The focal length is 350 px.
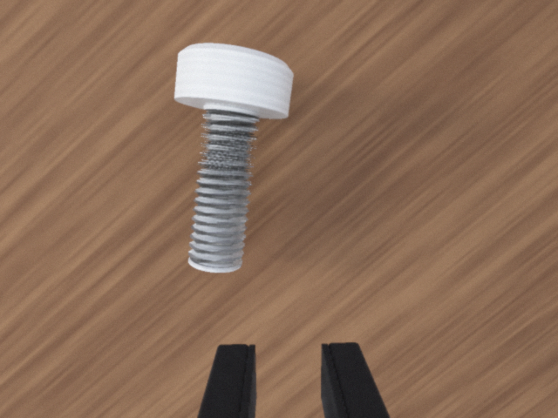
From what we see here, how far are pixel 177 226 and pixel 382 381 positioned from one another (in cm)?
11.4

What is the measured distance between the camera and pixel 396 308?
0.151 meters

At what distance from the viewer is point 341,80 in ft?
0.445

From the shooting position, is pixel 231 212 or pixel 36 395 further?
pixel 36 395

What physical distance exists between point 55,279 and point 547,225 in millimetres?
209

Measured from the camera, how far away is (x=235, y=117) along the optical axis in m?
0.110

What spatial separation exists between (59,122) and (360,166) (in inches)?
4.71

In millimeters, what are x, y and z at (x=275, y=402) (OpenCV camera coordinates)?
(-1, 88, 156)

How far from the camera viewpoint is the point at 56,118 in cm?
13.4

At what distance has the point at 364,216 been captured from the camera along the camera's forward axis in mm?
145

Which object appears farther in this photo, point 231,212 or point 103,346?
point 103,346

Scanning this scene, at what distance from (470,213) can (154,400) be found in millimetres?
160

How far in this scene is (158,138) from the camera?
0.137 meters

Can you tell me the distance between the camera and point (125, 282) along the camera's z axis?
0.145m

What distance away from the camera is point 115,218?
14.1cm

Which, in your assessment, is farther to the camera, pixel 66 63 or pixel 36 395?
pixel 36 395

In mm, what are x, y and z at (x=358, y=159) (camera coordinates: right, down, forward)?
(32, -20, 141)
